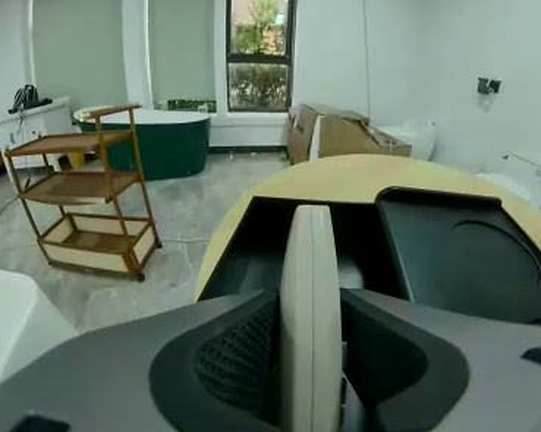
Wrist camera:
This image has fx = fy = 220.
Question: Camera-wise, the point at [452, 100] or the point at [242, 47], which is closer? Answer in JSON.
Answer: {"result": "point at [452, 100]"}

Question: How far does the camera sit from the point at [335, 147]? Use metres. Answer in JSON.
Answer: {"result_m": 1.45}

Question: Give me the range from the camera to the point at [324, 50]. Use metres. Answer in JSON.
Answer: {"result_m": 2.21}

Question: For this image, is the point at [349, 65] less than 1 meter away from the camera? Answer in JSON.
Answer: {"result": false}

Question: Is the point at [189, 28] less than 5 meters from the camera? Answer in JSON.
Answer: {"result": true}

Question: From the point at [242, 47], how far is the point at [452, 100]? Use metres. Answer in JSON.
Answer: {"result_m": 2.65}

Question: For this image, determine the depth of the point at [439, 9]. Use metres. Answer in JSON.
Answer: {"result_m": 1.56}

